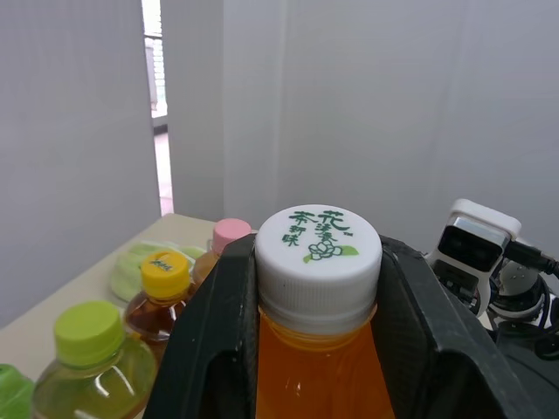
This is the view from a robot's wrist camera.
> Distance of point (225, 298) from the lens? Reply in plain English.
Maybe 6.7 centimetres.
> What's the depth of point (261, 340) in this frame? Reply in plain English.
Its depth is about 9.2 centimetres.
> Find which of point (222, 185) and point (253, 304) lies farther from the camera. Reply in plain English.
Point (222, 185) is further.
